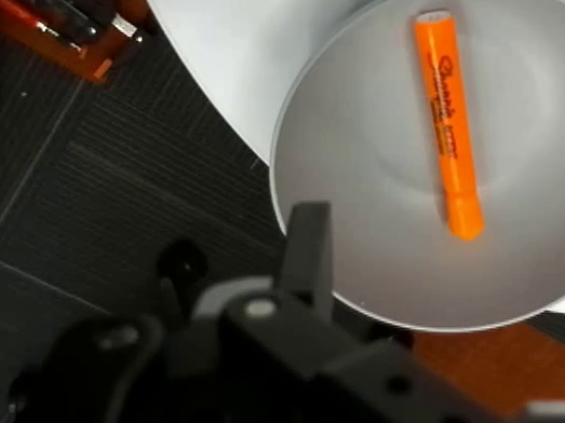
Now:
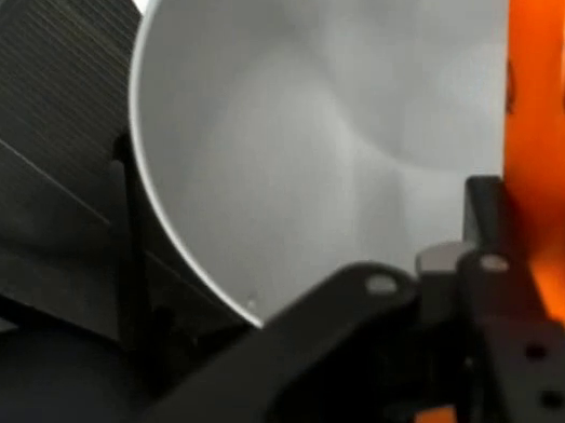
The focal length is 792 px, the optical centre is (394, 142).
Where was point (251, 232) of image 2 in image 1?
[346, 253]
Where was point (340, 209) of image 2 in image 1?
[397, 229]
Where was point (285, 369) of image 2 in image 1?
on the gripper
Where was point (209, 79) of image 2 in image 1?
[305, 159]
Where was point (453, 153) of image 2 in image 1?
hidden
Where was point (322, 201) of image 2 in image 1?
[384, 225]
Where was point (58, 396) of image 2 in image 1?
out of view
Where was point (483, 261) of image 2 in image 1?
on the gripper
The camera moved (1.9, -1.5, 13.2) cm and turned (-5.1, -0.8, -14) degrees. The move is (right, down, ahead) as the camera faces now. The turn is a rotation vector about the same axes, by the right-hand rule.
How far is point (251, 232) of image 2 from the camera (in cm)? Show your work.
In image 1: (346, 253)
Lens distortion: small
Without the rotation = (346, 253) rotated by (5.1, 0.8, 14) degrees = (341, 169)
Parallax in x = 341 − 251 = 90 px
Pixels from centre = 341 − 394 = -53 px
Depth = (focal length × move right − pixels from centre × move ahead) / parallax = (792 × 1.9 − (-53) × 13.2) / 90 = (1504.8 − (-699.6)) / 90 = 2204.4 / 90 = 24.5 cm
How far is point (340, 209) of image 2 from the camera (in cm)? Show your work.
In image 1: (397, 229)
Lens distortion: small
Without the rotation = (397, 229) rotated by (5.1, 0.8, 14) degrees = (395, 158)
Parallax in x = 395 − 340 = 55 px
Pixels from centre = 395 − 394 = 1 px
Depth = (focal length × move right − pixels from centre × move ahead) / parallax = (792 × 1.9 − 1 × 13.2) / 55 = (1504.8 − 13.2) / 55 = 1491.6 / 55 = 27.1 cm
